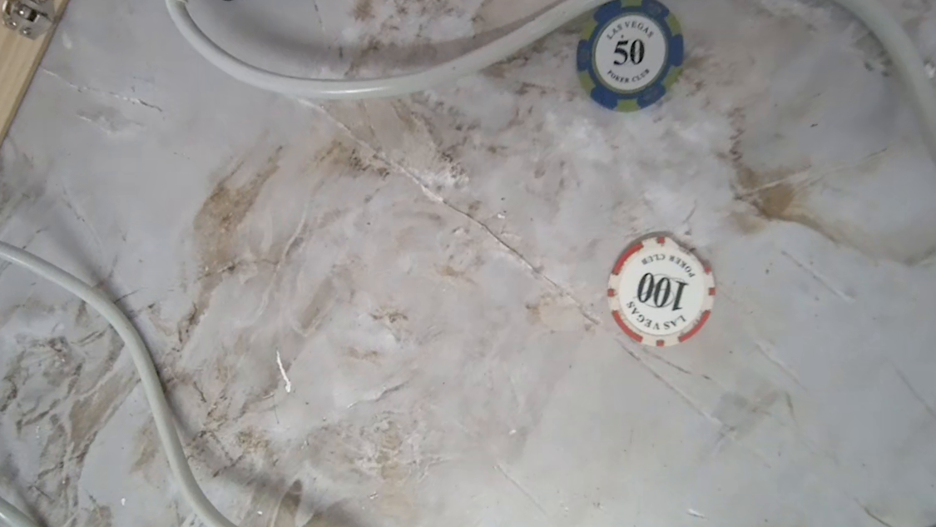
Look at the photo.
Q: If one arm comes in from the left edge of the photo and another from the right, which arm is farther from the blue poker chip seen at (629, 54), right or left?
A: left
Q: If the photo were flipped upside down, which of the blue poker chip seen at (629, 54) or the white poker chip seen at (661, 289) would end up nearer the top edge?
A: the white poker chip
